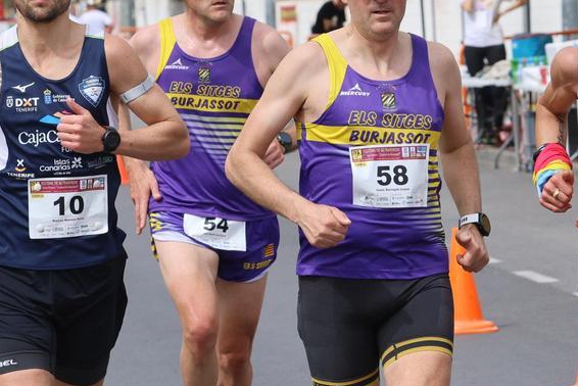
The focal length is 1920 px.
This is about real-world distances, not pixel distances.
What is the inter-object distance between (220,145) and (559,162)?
1.69 m

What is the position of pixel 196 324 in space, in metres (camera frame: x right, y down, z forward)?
(-0.31, 0.45, 6.56)

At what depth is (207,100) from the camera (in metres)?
6.87

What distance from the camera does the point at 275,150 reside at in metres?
6.57

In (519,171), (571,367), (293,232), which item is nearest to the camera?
(571,367)

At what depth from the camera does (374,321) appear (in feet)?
17.7

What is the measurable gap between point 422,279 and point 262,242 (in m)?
1.51

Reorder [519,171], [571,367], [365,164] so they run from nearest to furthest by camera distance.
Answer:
[365,164] → [571,367] → [519,171]

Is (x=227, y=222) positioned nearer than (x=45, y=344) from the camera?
No

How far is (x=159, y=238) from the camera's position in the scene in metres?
6.83

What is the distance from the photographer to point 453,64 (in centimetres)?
559

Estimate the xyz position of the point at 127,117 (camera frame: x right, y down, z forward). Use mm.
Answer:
(-552, -257, 6578)

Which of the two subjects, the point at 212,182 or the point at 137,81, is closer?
the point at 137,81

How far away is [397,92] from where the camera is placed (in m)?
5.38

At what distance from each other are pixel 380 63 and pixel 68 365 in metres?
1.30

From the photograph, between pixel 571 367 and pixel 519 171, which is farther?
pixel 519 171

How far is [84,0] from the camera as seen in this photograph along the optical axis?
143ft

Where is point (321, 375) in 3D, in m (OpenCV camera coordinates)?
(0.09, 0.51, 5.43)

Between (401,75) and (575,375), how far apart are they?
12.9 ft

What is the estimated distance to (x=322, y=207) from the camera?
5235mm

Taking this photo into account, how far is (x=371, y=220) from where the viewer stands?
17.5 ft

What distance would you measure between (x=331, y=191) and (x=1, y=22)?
58.9 meters

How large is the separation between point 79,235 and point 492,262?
790cm
